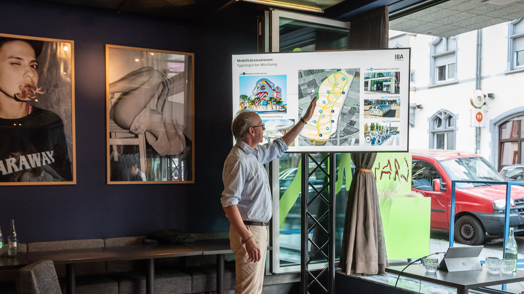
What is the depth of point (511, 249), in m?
2.94
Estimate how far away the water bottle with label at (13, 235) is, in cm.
341.0
